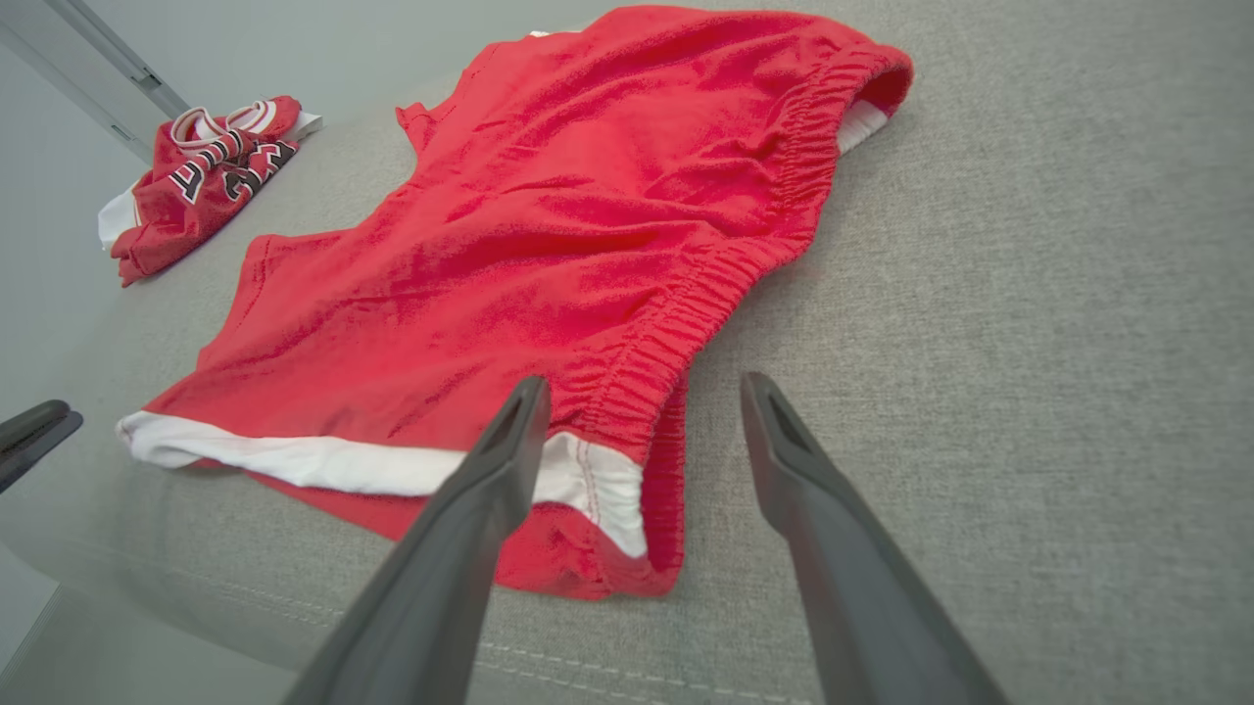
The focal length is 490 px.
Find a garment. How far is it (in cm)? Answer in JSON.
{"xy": [219, 155], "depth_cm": 40.6}
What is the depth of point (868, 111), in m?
0.168
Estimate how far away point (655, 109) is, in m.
0.197
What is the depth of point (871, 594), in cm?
6.0
